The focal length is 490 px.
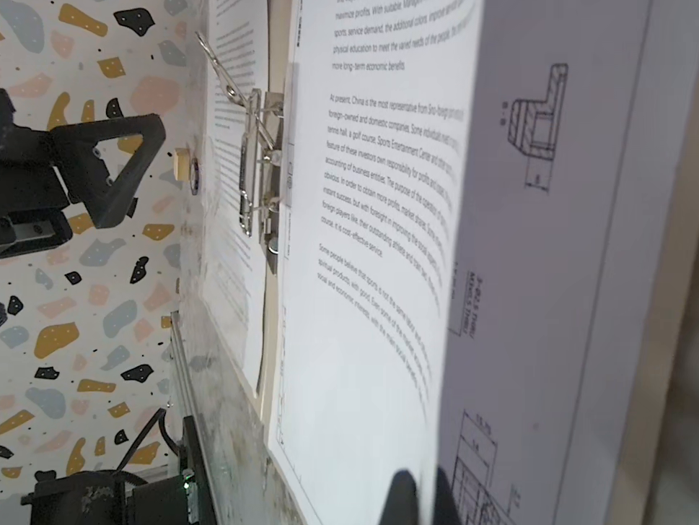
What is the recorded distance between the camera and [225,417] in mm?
475

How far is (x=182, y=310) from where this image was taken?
718mm

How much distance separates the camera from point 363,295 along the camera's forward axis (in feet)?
0.648

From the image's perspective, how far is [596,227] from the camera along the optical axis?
97 mm

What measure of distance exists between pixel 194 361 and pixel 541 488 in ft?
1.887

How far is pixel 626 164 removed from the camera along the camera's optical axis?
0.089 meters

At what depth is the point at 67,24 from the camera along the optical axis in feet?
2.069

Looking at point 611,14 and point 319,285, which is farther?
point 319,285

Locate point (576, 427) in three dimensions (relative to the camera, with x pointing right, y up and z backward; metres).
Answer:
(0.051, -0.034, -0.105)

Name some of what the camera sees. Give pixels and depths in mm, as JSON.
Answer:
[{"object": "drawing sheet", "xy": [561, 237], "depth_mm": 106}]

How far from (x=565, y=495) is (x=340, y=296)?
126 mm

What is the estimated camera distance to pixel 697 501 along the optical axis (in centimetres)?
8.4

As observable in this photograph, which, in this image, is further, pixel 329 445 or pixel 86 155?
pixel 86 155

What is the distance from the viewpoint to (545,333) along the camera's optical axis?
0.368 ft

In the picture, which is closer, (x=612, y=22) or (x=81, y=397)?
(x=612, y=22)

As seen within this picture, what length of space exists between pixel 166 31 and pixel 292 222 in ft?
1.722

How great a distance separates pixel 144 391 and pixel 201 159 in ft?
1.563

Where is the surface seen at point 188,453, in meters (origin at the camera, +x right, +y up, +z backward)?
(-0.175, -0.199, -0.605)
